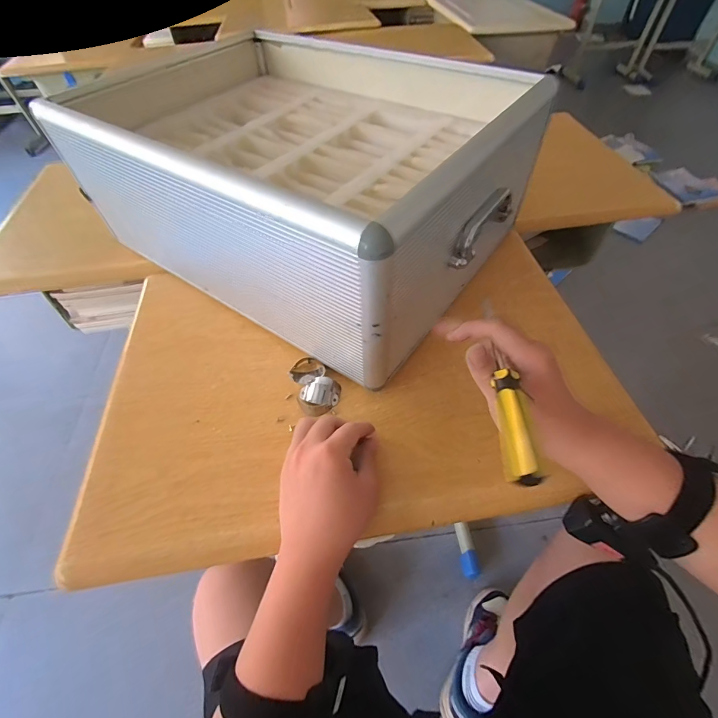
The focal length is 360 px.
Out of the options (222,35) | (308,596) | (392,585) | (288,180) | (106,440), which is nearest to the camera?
(308,596)

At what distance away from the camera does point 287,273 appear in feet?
1.65

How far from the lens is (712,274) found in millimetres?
1349

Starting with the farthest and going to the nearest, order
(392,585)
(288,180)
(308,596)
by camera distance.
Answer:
(392,585) > (288,180) > (308,596)

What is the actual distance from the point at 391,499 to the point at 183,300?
14.90 inches

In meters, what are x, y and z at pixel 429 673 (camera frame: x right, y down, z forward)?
(0.160, 0.707, 0.809)

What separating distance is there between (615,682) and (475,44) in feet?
5.14

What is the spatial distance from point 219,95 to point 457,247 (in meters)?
0.53

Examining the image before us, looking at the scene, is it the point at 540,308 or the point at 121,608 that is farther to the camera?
the point at 121,608

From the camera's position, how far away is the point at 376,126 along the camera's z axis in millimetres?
520

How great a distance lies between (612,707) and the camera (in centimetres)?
49.3

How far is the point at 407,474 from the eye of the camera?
353 millimetres

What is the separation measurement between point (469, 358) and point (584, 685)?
1.907 feet

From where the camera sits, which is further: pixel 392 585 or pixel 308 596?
pixel 392 585

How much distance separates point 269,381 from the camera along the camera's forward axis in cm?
41.9

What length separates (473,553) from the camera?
2.912 feet

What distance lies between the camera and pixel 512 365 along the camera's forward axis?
0.28 metres

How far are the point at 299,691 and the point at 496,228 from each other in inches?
22.32

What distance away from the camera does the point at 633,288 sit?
127.0 cm

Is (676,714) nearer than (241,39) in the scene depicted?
Yes

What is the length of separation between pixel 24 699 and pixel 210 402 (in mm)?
973

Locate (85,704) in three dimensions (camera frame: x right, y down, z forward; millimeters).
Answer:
(-601, 760, 791)

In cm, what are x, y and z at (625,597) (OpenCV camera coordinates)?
(38.4, 34.3, 51.8)
